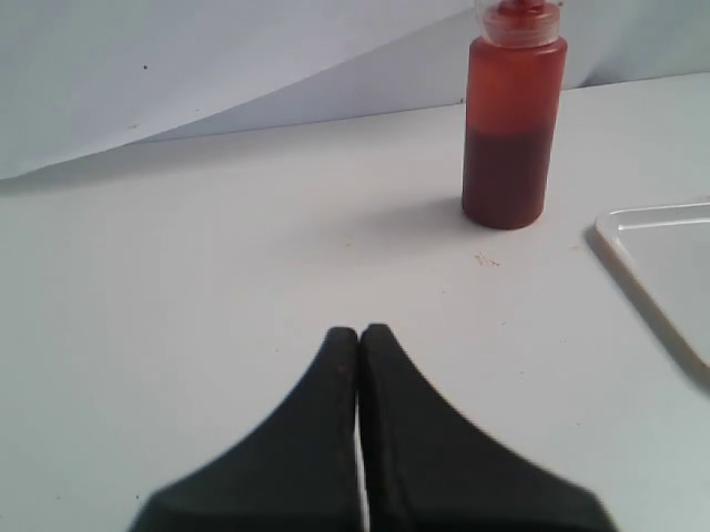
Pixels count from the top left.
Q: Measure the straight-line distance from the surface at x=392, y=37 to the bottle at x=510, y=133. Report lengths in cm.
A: My estimate is 26.2 centimetres.
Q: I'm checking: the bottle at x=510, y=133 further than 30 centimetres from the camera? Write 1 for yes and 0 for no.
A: 1
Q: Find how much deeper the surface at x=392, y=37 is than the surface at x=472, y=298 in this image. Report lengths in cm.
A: Around 22.9 centimetres, I think.
